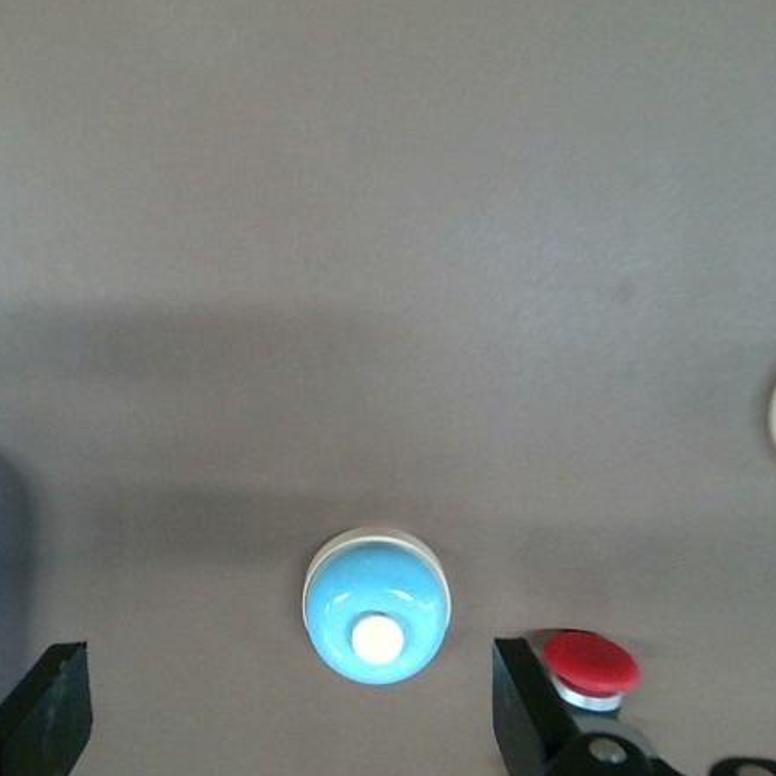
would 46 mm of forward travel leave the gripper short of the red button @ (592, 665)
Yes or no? Yes
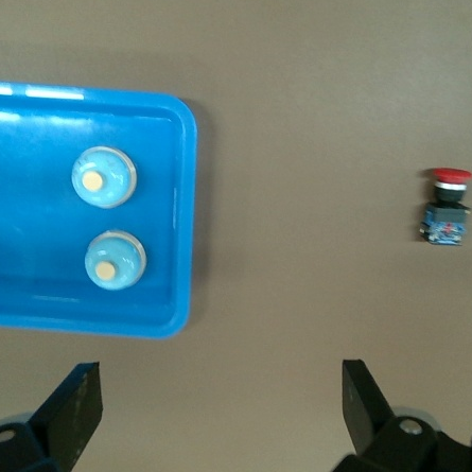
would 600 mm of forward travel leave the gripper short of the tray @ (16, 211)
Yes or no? No
